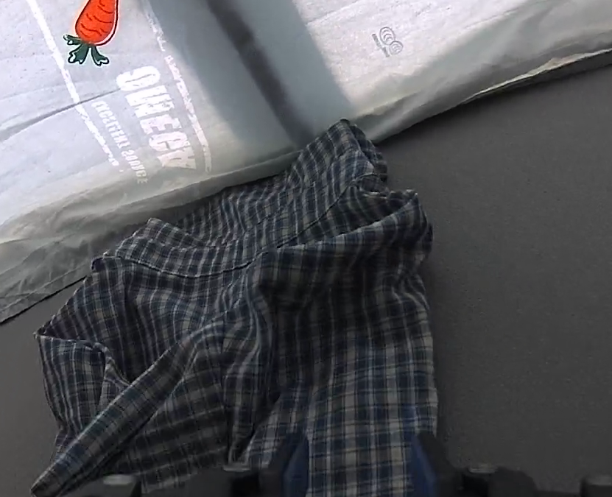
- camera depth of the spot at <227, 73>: 340 mm
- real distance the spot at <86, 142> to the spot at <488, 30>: 292 mm
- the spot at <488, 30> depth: 322 mm
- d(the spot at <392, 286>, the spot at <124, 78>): 230 mm
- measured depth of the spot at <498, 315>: 233 mm
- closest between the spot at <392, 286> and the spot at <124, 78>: The spot at <392, 286>
